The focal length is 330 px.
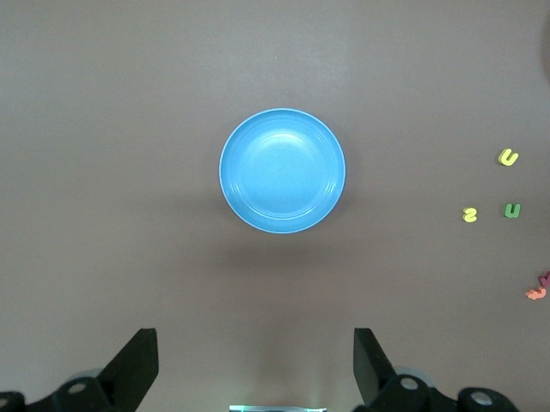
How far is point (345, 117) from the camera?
1.714 feet

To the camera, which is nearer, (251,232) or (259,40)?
(259,40)

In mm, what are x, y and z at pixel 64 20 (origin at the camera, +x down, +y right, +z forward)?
(-281, -316, 488)

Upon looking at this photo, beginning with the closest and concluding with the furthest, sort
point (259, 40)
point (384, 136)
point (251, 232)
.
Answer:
point (259, 40), point (384, 136), point (251, 232)

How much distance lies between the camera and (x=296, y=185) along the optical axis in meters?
0.543

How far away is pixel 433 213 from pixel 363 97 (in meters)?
0.227

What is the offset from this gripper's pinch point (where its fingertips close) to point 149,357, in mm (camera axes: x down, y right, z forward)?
(1, -45, -23)

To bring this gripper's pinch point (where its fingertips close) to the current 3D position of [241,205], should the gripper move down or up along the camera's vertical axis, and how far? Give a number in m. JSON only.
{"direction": "up", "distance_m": 0.069}

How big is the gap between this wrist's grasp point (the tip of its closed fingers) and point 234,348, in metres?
0.510

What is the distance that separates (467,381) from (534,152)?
1.467ft

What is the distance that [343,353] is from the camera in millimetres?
629

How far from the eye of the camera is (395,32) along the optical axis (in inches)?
19.36

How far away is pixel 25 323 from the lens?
61.3 cm

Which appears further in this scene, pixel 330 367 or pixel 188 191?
pixel 330 367

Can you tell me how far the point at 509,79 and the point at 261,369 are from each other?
2.143 ft

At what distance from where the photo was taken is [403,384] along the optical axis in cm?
10.3

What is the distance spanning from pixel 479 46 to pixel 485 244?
1.052 feet

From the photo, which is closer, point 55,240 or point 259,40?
point 259,40

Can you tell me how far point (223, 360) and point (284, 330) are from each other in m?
0.133

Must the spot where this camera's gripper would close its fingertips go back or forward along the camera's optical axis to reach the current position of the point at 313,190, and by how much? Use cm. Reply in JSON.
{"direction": "forward", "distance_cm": 37.9}

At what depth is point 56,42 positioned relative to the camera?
496 mm

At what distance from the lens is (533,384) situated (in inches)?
25.57

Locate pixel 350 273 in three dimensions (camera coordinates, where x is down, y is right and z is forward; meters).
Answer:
(0.112, 0.128, 0.587)

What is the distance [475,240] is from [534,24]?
0.340 m

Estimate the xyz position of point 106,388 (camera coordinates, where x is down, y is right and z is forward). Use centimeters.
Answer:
(6.1, -5.8, 11.2)

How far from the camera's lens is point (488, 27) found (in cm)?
49.0

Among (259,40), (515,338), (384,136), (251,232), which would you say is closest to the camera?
(259,40)
